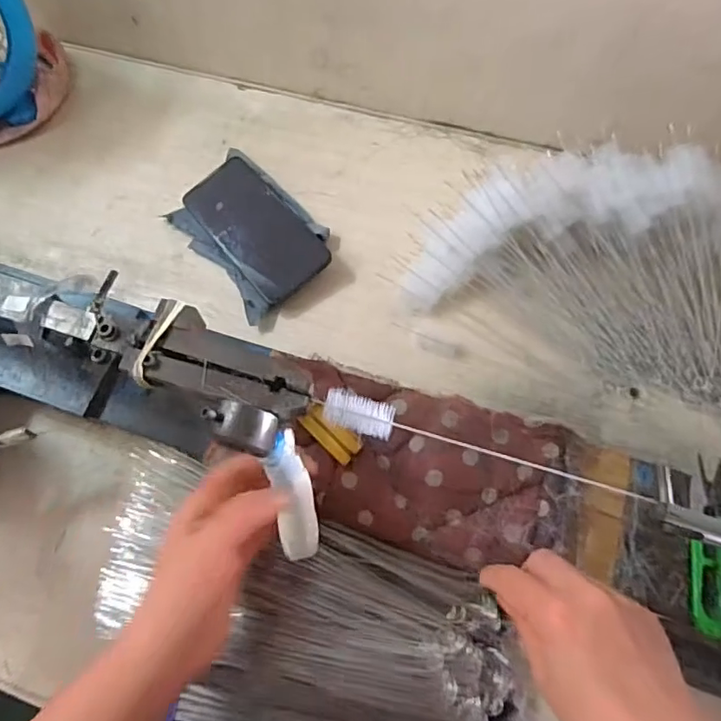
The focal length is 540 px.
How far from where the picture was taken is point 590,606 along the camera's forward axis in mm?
310

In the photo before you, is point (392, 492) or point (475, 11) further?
point (475, 11)

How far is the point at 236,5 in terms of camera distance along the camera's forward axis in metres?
0.513

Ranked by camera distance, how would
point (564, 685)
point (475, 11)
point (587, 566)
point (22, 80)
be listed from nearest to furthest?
point (564, 685)
point (587, 566)
point (475, 11)
point (22, 80)

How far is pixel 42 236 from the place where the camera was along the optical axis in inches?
20.89

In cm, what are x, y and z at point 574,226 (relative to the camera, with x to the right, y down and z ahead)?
(19.5, -12.6, 50.2)

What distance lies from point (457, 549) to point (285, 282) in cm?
26.3

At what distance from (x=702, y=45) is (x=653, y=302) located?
0.214m

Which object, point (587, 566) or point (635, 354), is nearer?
point (587, 566)

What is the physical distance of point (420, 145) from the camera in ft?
1.892

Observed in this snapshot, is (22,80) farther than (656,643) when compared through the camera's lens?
Yes

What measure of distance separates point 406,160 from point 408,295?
169 mm

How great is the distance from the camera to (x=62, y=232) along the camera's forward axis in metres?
0.531

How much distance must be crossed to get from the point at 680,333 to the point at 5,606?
60.3cm

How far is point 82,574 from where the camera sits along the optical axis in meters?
0.439

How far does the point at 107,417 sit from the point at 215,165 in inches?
11.00

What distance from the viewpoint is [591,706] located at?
0.300 metres

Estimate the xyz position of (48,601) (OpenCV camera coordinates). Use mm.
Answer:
(-246, 187, 433)

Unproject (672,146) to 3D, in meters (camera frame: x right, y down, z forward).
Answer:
(0.282, -0.196, 0.493)

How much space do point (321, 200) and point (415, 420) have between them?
0.268 metres

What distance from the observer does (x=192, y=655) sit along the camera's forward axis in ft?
1.059

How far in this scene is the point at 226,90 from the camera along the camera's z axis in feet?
1.925

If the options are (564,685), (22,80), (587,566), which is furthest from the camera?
(22,80)
